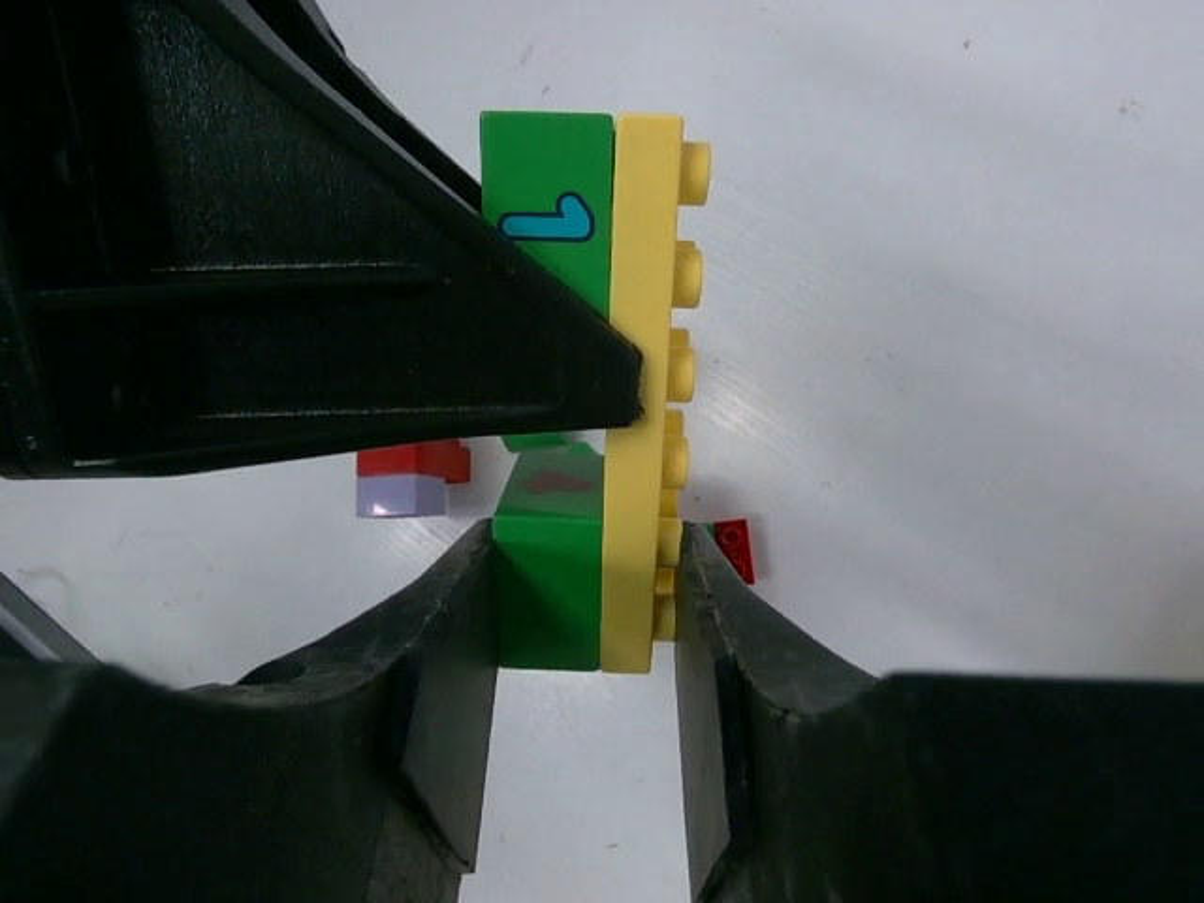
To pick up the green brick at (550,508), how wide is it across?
1.8 cm
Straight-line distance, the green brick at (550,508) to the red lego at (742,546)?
23.5 cm
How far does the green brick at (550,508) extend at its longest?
4.4 cm
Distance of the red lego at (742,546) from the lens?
35.2 cm
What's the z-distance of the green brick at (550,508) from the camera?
13.2 cm
